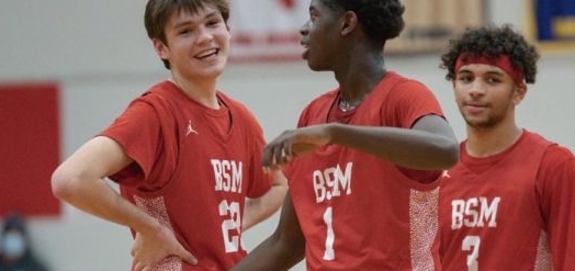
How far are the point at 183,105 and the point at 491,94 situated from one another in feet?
3.88

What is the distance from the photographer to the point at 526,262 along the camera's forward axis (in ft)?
25.1

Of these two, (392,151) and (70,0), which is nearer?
(392,151)

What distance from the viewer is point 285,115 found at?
17.6 metres

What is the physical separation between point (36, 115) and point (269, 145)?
13.5m

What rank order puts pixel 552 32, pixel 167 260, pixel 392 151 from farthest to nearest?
1. pixel 552 32
2. pixel 167 260
3. pixel 392 151

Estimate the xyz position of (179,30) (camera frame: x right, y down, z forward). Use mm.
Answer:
(-384, -374, 7791)

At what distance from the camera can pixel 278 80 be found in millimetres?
17676

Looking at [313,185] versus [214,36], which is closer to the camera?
[313,185]

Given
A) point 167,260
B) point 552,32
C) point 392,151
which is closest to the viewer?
point 392,151

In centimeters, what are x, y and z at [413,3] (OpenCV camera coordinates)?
(96, -101, 1675)

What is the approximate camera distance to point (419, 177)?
20.7 ft

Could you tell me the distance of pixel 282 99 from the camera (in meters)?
17.7

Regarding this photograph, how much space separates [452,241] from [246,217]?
0.93 meters

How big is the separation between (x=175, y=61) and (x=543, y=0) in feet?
29.6

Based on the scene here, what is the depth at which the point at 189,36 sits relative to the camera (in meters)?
7.76

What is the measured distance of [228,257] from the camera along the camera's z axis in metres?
7.66

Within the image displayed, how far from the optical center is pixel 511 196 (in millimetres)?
7708

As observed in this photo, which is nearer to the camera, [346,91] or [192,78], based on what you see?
[346,91]

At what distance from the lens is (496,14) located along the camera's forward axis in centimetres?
1668

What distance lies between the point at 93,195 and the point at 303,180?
840 mm

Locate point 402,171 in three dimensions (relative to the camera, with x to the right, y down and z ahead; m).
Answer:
(0.33, 0.10, 6.30)

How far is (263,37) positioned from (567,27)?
2601 mm
